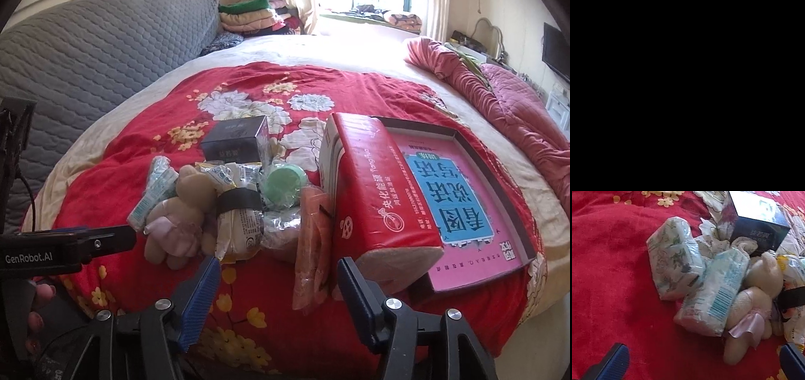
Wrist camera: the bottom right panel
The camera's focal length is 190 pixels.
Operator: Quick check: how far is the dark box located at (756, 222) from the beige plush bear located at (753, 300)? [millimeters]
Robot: approximately 105 mm
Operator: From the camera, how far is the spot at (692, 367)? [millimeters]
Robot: approximately 164 mm
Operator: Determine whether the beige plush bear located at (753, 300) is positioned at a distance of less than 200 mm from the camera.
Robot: yes
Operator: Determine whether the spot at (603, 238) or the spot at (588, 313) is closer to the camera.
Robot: the spot at (588, 313)
